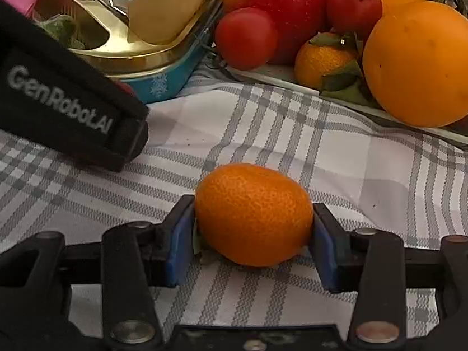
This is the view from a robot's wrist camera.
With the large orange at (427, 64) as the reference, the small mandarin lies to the left in the picture.
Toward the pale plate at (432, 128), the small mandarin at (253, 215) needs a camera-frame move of 98 mm to the right, 22 mm up and 97 mm forward.
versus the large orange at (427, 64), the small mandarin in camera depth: closer
